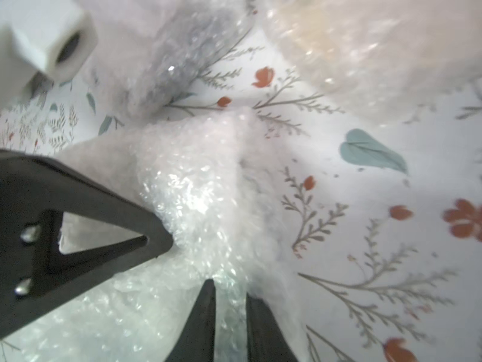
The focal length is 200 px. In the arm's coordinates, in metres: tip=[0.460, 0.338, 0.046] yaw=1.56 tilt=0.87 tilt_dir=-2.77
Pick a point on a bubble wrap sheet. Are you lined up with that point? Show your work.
Bubble wrap sheet: at (164, 39)
Where the gripper would land if lowered straight down: (233, 292)
Error right in the picture ≈ -0.044 m
Error up in the picture ≈ 0.148 m
Picture right, in the arm's axes = (cos(yaw), sin(yaw)) = (cos(1.56), sin(1.56)) = (0.011, 1.000)
Picture up, in the arm's axes = (-sin(yaw), cos(yaw)) = (-1.000, 0.011)
Move = error right × picture right + error up × picture up = -0.044 × (0.011, 1.000) + 0.148 × (-1.000, 0.011) = (-0.148, -0.042) m
Target = tip + move = (0.460, 0.338) + (-0.148, -0.042) = (0.312, 0.296) m
Distance to move = √((-0.148)² + (-0.042)²) = 0.154 m
Lined up (within 0.02 m)? 0.154 ≥ 0.02, so no
